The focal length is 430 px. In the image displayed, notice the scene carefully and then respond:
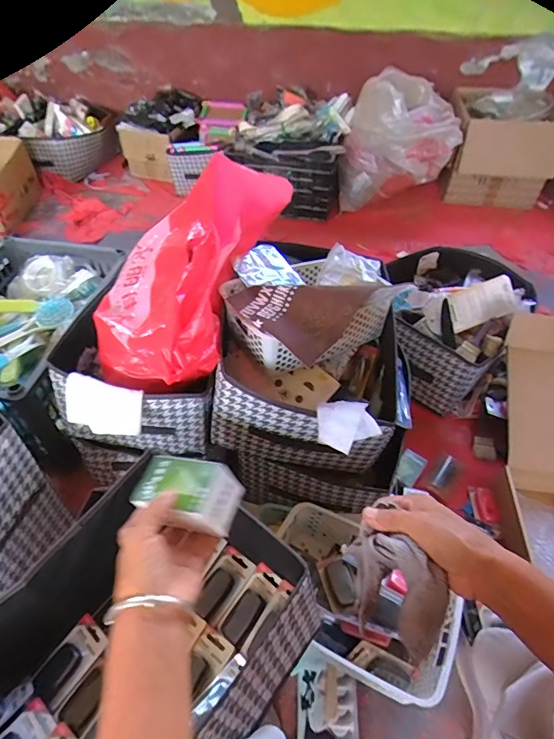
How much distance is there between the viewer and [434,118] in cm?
140.2

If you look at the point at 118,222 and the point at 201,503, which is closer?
the point at 201,503

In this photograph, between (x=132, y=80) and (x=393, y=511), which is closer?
(x=393, y=511)

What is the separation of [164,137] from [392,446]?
4.926ft

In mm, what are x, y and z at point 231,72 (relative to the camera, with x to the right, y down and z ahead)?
(-193, -1251, 1807)

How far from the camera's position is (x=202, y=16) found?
165.9 cm

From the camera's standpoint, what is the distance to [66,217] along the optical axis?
5.370 feet

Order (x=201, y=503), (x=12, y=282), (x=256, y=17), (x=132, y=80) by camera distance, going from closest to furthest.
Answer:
(x=201, y=503)
(x=12, y=282)
(x=256, y=17)
(x=132, y=80)

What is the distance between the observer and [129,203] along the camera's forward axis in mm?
1678

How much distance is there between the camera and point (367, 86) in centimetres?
144.0

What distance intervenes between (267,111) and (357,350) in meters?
1.267

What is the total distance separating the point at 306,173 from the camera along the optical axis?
146.6 centimetres

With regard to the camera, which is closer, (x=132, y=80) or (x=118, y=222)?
(x=118, y=222)

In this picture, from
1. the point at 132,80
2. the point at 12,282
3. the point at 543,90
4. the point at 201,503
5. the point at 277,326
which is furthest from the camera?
the point at 132,80

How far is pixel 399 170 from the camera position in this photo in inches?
58.28

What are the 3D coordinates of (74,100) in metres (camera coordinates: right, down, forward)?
(-0.917, -1.213, 1.936)

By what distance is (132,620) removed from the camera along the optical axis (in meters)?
0.301

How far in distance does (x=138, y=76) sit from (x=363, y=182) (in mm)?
1154

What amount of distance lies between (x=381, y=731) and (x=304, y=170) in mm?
1475

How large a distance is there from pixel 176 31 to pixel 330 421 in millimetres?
1877

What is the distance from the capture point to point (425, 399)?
40.48 inches

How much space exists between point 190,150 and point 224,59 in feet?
1.690

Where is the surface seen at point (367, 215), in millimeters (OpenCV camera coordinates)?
(338, -574, 1600)
